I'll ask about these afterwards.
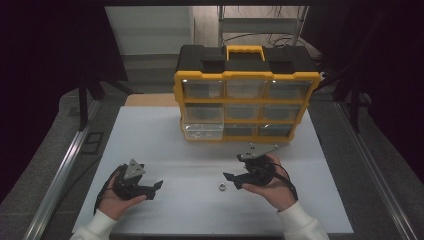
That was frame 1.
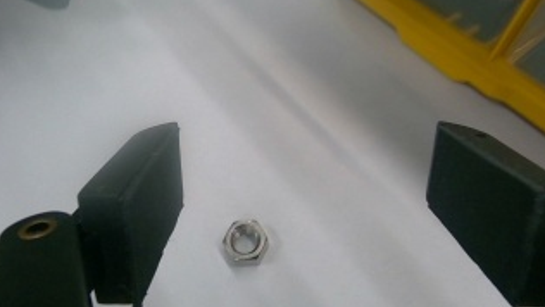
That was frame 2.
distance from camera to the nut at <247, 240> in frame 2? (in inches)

Looks like 7.9 in.

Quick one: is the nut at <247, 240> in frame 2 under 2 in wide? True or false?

True.

